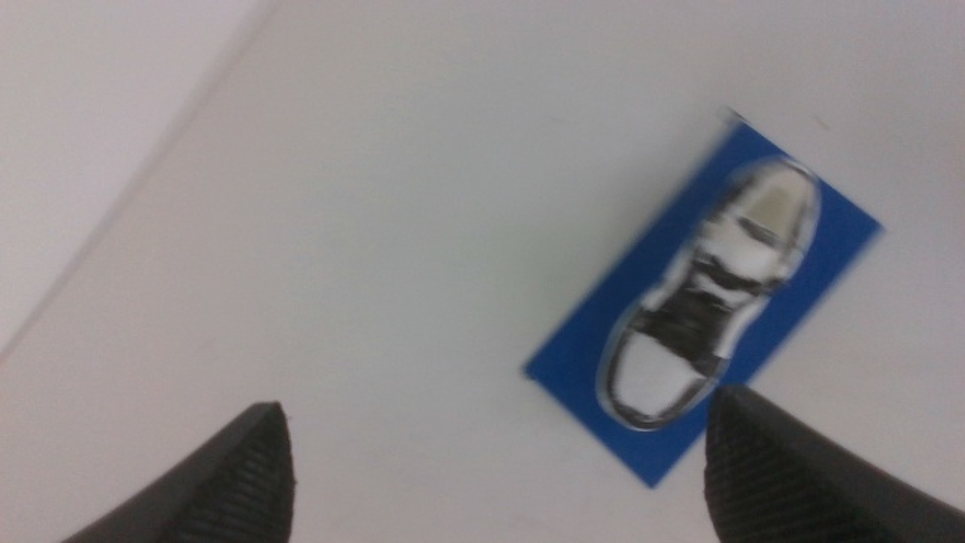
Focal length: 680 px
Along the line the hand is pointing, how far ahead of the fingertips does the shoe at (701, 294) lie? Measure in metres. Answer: 0.205
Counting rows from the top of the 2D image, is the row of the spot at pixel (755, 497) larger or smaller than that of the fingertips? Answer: larger
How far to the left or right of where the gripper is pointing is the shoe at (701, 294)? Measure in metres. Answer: 0.103 to the right
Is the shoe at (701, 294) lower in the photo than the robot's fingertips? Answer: no
